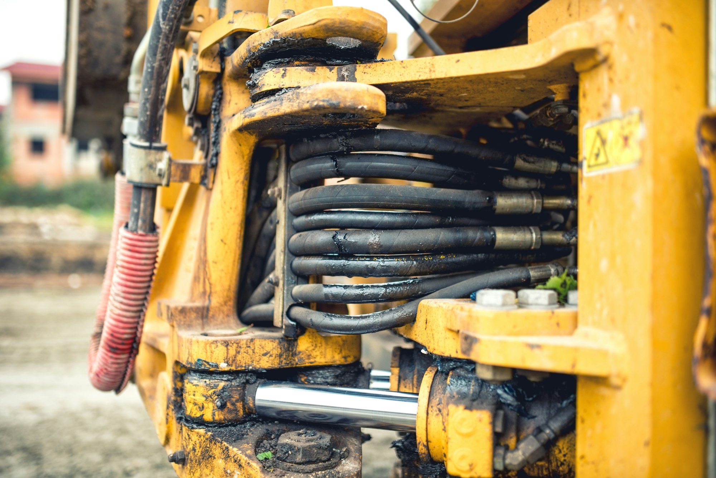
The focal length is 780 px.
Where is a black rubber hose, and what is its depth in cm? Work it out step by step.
Pixel: (415, 262)
Edges: (290, 267), (570, 252)
Size in the image = sqrt((570 - 290)**2 + (267 - 252)**2) = 280 px
True size ~ 26.1 cm
Distance = focal length * true size / size in the image = 780 * 26.1 / 280 = 72.7 cm
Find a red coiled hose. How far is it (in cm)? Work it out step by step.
Pixel: (123, 300)
Edges: (108, 390), (129, 186)
Size in the image = sqrt((129 - 108)**2 + (390 - 186)**2) = 205 px
True size ~ 23.4 cm
Distance = focal length * true size / size in the image = 780 * 23.4 / 205 = 89.0 cm
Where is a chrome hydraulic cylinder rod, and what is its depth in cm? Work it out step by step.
Pixel: (337, 405)
Edges: (255, 398), (416, 414)
Size in the image = sqrt((416 - 255)**2 + (414 - 398)**2) = 162 px
True size ~ 15.4 cm
Distance = focal length * true size / size in the image = 780 * 15.4 / 162 = 74.1 cm
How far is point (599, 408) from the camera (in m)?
0.602
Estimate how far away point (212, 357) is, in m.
0.771
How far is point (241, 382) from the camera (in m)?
0.788
